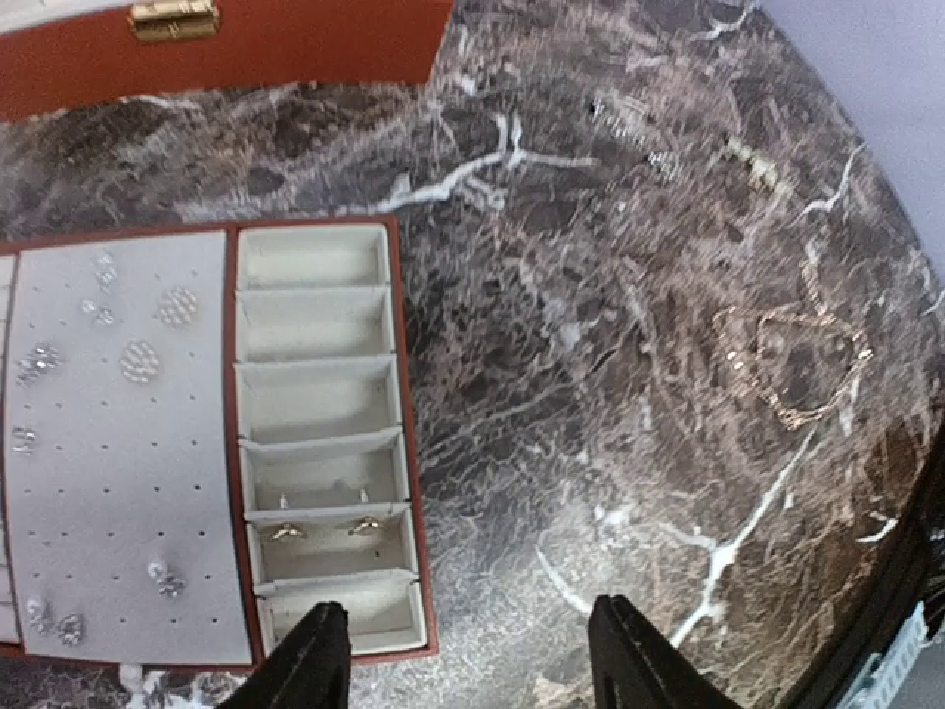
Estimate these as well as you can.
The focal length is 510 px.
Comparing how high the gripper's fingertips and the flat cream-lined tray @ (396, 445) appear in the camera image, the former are lower.
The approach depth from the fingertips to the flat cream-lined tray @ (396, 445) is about 0.077 m.
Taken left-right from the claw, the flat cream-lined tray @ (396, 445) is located 0.024 m left.
